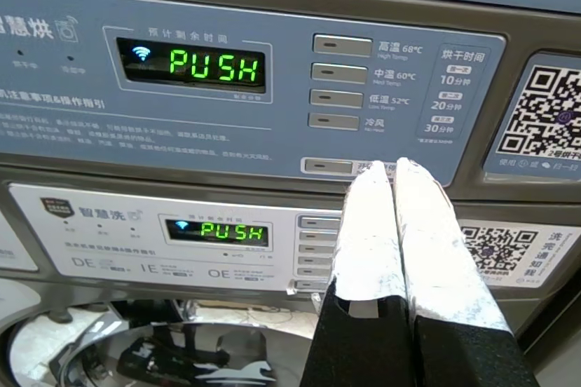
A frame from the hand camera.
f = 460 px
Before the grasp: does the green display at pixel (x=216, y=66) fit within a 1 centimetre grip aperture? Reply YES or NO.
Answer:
NO
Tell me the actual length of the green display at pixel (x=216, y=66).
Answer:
6.8 centimetres
